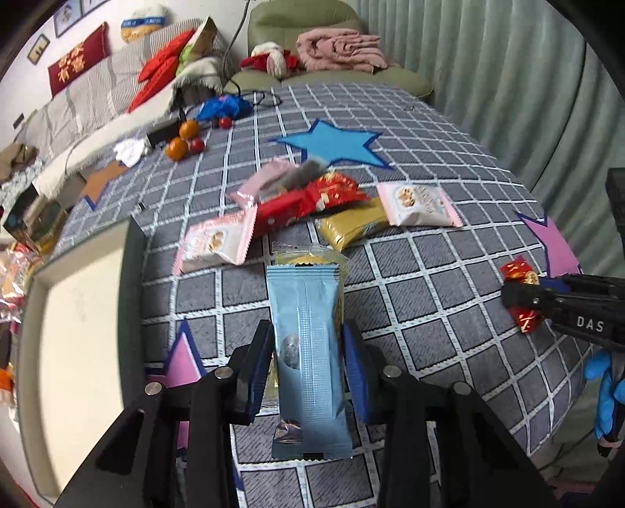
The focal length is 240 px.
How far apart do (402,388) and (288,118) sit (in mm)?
412

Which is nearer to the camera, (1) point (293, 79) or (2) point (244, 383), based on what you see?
(2) point (244, 383)

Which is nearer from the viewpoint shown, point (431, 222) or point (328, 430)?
point (328, 430)

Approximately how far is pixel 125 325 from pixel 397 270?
0.22 meters

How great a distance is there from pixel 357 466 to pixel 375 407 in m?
0.09

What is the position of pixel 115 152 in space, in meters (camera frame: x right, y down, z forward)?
(-0.430, -0.256, 0.362)

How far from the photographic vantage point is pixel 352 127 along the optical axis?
0.33 metres

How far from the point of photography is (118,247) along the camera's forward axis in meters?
0.20

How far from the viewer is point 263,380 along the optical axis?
0.09 m

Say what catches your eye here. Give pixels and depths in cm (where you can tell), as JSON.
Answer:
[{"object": "checked tablecloth", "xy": [430, 281], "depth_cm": 18.1}, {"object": "green armchair", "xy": [332, 78], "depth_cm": 83.4}, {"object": "clear yellow packet", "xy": [309, 259]}, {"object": "long light-blue snack packet", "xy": [305, 289], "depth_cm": 11.9}, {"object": "blue bag", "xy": [223, 108], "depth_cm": 34.8}]

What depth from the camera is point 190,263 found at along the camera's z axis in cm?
18.5

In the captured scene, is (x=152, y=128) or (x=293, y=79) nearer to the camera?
(x=152, y=128)

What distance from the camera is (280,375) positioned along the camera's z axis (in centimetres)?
10.1

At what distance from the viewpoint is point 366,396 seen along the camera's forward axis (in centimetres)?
6.8

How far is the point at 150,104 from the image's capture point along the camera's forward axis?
78.8 centimetres

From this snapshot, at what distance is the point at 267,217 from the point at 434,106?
1.22m

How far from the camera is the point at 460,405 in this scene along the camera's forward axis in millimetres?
55

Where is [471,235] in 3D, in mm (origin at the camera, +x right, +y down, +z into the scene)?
(170, -32, 206)
